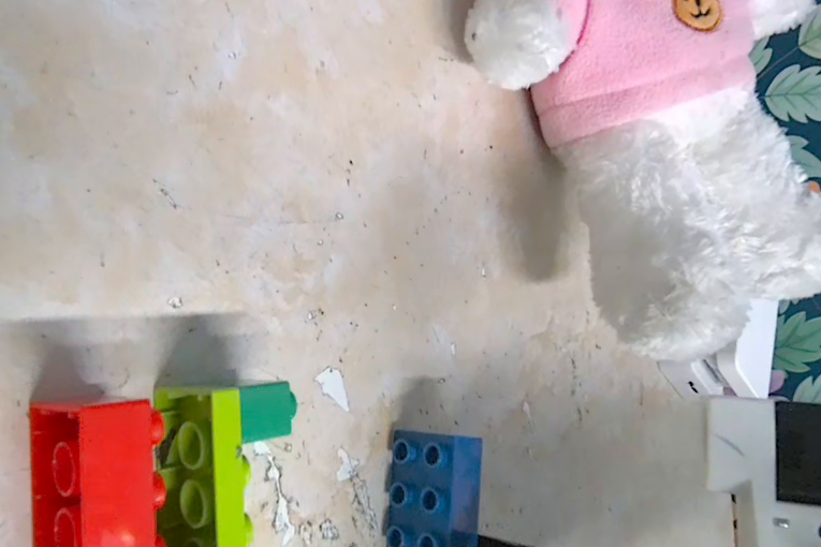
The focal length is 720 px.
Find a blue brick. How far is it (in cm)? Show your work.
Position in the image: (425, 517)
Opposite edges: (385, 520), (478, 528)
Span in the image = sqrt((478 - 385)**2 + (528 - 520)**2) = 93 px
Actual span ~ 3.8 cm
Distance from the camera = focal length * actual span / span in the image = 720 * 3.8 / 93 = 29.4 cm
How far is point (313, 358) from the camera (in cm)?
27.2
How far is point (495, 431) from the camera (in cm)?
35.7
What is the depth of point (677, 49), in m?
0.344
